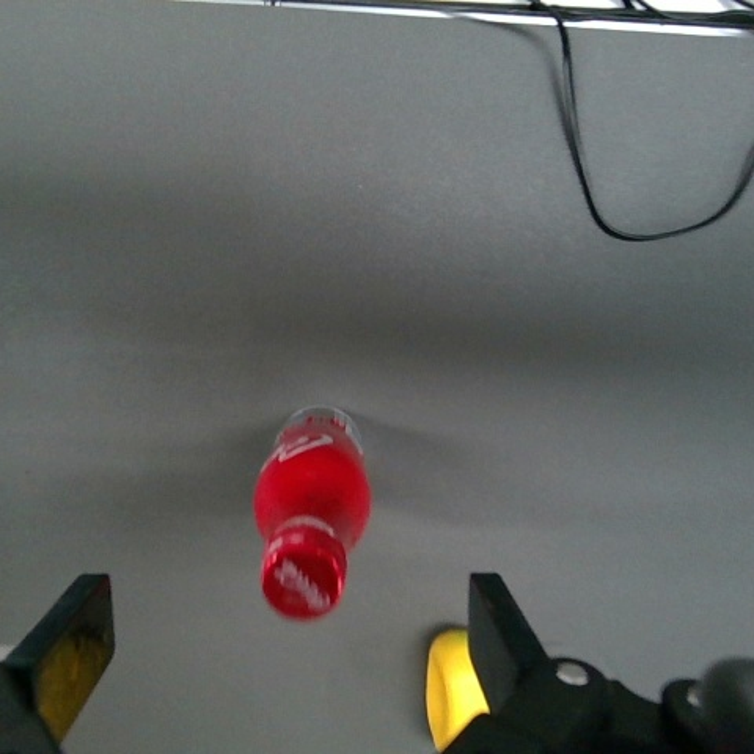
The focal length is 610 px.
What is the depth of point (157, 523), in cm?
38.2
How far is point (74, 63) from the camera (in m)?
0.352
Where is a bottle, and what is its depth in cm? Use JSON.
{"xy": [311, 490], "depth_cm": 23.7}
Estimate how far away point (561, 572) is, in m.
0.380
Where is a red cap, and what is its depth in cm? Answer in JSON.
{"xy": [305, 558], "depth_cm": 19.1}
